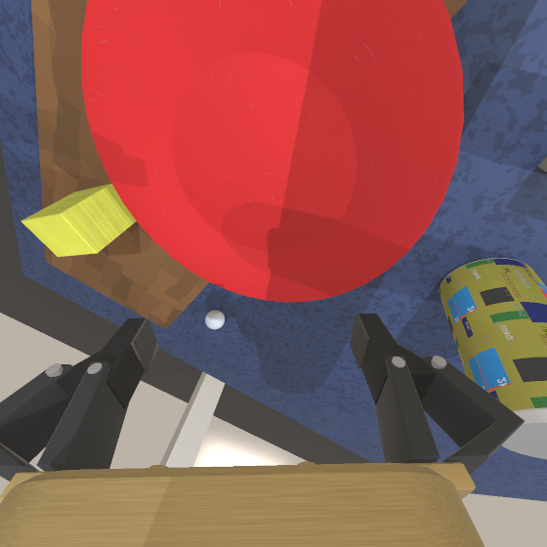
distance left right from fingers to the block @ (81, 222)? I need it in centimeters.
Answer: For the block @ (81, 222): 15.3 centimeters to the left.
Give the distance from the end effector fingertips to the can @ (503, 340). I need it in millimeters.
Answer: It's 156 millimeters.
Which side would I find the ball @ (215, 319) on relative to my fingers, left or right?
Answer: Confirmed: left.
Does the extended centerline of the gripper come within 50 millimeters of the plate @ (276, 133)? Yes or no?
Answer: No
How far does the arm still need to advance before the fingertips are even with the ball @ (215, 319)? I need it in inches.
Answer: It's 6.1 inches.
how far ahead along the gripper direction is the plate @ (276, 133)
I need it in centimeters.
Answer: The plate @ (276, 133) is 10.8 centimeters ahead.
